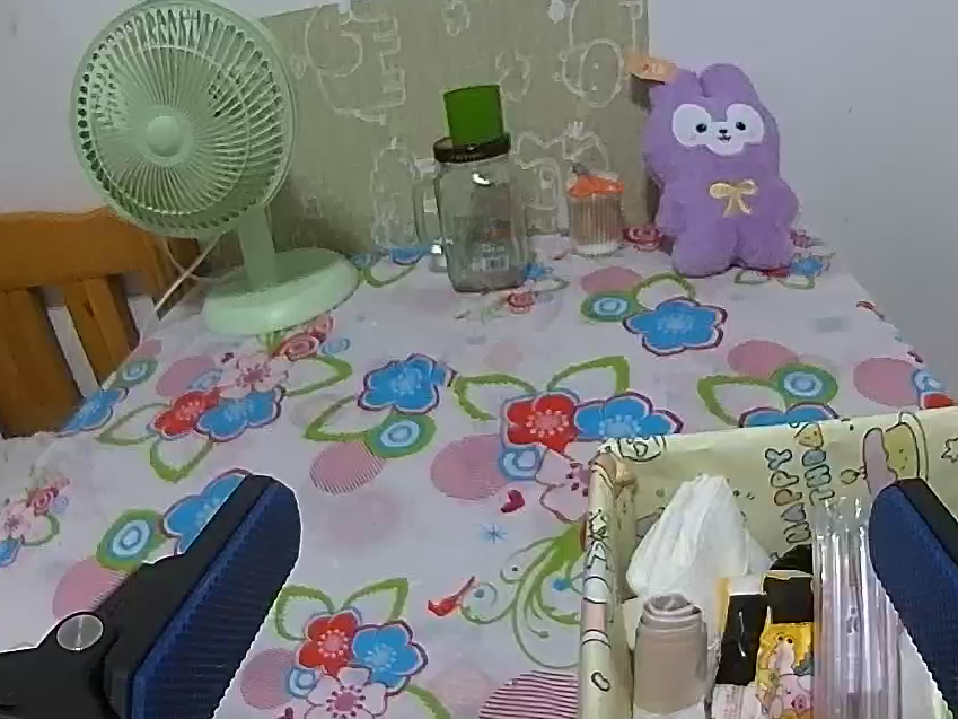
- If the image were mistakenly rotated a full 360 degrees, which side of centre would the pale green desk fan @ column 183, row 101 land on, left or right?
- left
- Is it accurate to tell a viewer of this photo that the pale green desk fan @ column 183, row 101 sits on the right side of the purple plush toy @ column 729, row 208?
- no
